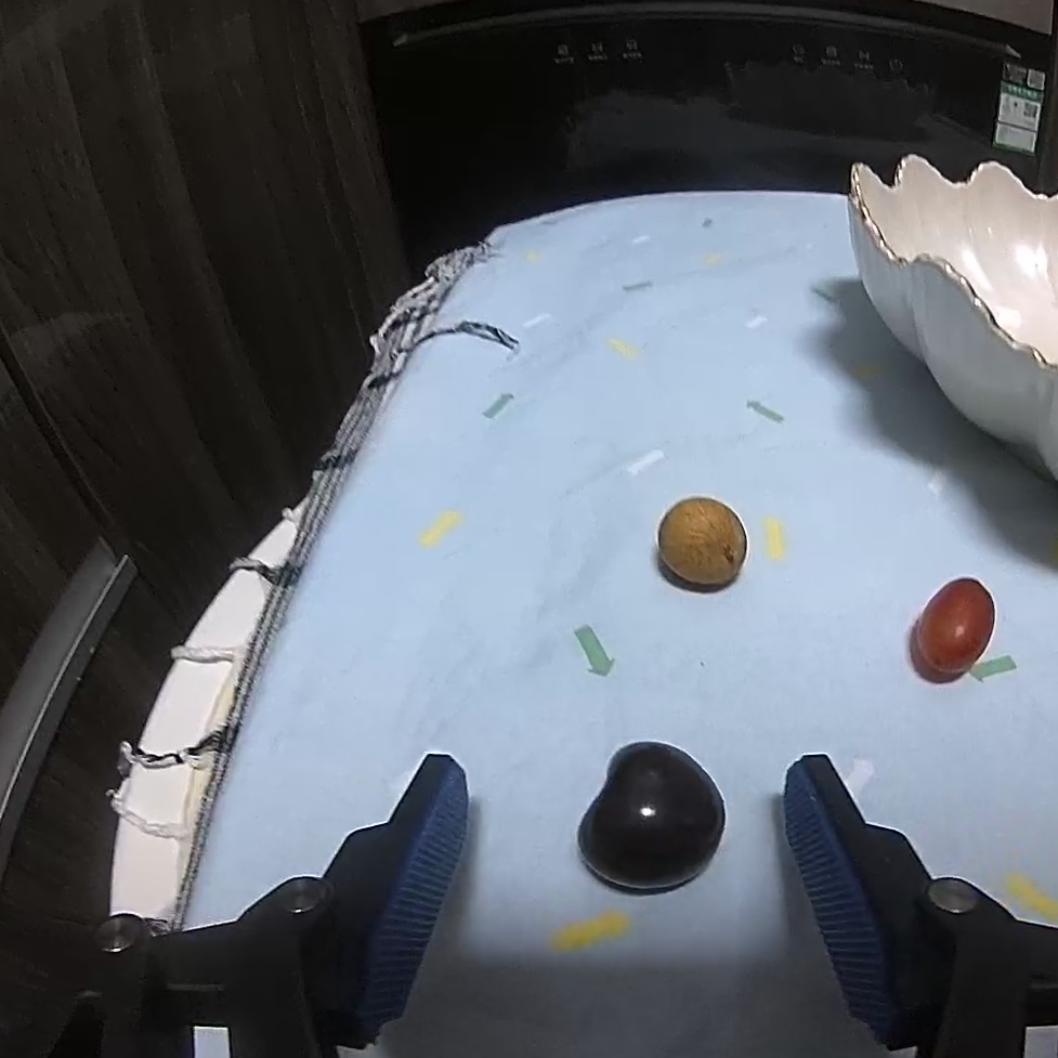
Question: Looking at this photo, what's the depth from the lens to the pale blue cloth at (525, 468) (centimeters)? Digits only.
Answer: 20.6

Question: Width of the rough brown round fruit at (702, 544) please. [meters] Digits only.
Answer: 0.023

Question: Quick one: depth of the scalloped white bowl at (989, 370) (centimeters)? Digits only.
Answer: 16.2

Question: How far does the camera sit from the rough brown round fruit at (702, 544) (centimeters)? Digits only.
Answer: 16.4

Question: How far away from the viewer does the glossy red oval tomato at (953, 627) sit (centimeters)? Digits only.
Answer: 14.7

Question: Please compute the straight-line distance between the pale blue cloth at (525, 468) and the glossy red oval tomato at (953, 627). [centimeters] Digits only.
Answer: 13.4

